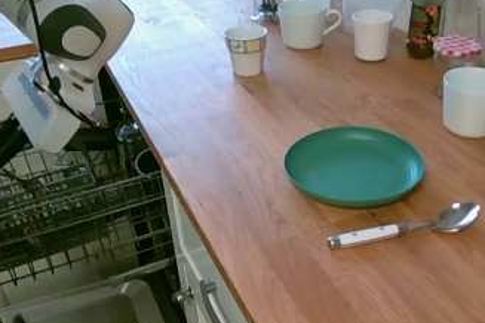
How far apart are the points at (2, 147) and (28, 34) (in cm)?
22.0
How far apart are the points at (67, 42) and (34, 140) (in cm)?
16.4
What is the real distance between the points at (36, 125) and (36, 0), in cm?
19.4
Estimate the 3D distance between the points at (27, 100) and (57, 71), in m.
0.089
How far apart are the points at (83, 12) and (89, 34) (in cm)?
3.4
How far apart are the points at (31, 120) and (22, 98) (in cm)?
6.4
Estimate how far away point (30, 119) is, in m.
0.906
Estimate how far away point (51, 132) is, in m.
0.875
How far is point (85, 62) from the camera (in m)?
0.907
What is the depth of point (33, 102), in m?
0.919
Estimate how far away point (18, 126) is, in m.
0.930
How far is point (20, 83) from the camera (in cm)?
96.2
